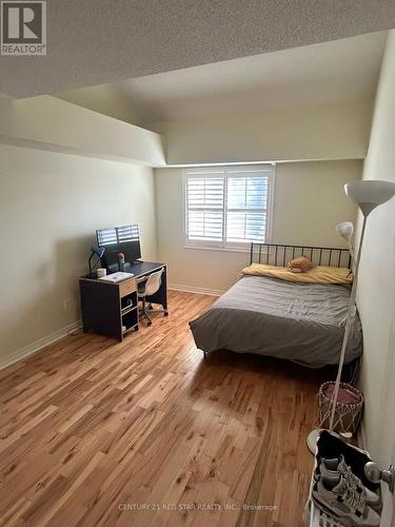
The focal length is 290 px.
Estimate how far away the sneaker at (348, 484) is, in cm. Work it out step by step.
Edge pixels: (314, 484), (380, 484)
Physical size across the line of sight ≈ 28.9 cm
Size in pixels = 380 − 314 = 66 px
Depth = focal length × physical size ÷ size in pixels = 290 × 28.9 ÷ 66 = 127.0 cm
